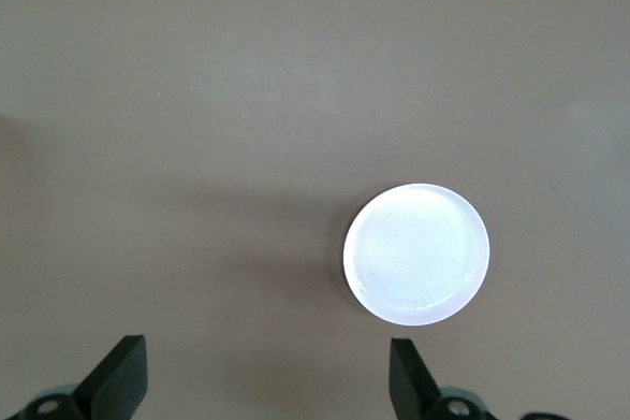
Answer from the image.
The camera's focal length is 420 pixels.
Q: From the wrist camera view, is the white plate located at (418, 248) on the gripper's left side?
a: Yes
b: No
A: b
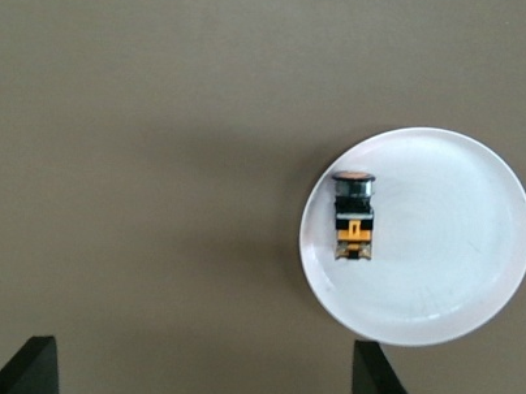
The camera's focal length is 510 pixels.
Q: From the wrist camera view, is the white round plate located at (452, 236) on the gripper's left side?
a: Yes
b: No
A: b
